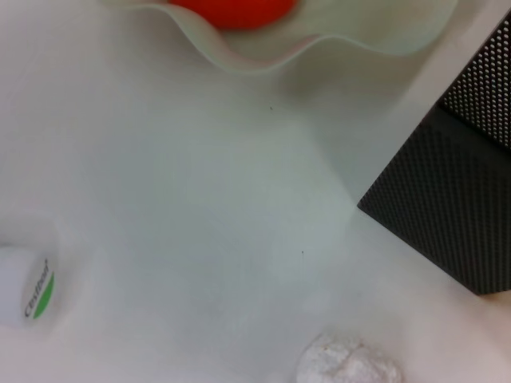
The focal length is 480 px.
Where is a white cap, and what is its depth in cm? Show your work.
Pixel: (27, 270)
Edges: (27, 250), (27, 324)
Apparent size = 324 - 250 = 74 px
True size ~ 3.0 cm
Distance = focal length * true size / apparent size = 480 * 3.0 / 74 = 19.5 cm
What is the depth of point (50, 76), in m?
0.260
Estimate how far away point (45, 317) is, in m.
0.225
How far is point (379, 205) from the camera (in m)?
0.220
